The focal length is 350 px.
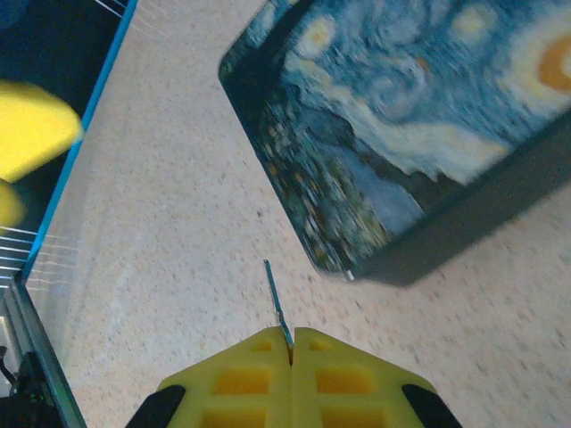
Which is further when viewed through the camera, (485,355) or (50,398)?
(50,398)

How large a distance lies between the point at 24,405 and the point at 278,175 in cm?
46.0

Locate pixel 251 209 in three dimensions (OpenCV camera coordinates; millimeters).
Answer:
(-29, -7, 287)

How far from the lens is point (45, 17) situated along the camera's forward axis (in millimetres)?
561

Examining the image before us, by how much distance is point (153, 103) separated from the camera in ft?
1.47

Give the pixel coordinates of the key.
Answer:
(277, 303)

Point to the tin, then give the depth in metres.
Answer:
(401,116), 0.137 metres

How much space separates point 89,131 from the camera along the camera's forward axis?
1.878ft

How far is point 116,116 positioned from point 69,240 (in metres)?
0.20

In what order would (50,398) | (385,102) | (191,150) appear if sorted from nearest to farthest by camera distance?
(385,102)
(191,150)
(50,398)

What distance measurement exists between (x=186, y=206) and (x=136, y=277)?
0.335ft

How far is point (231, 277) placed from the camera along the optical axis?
0.28 metres

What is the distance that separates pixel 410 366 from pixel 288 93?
157 mm

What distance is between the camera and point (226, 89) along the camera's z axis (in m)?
0.22

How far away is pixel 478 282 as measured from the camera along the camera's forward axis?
0.17 meters

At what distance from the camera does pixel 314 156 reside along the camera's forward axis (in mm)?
160

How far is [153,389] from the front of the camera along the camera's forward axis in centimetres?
30.9

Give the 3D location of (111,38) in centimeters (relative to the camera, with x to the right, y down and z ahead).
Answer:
(-32.2, -32.8, 63.3)

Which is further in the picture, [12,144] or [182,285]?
[182,285]
